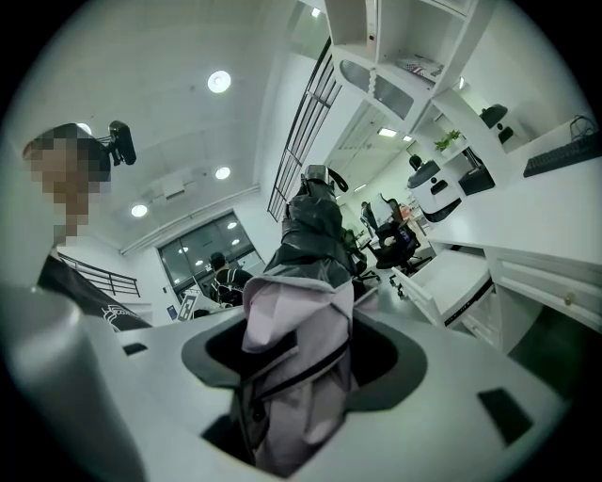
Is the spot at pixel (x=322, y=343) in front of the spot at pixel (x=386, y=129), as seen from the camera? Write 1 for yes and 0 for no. 1
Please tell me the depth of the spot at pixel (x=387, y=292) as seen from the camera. ~169.6 cm
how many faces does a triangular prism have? Five faces
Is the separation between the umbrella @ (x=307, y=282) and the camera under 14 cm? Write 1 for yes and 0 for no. 1
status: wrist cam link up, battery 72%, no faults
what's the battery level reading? 72%
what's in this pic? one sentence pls A fisheye view of a bright white office with desks, chairs and people, with a crumpled lavender-grey and black fabric item between the gripper jaws.
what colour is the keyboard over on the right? Black
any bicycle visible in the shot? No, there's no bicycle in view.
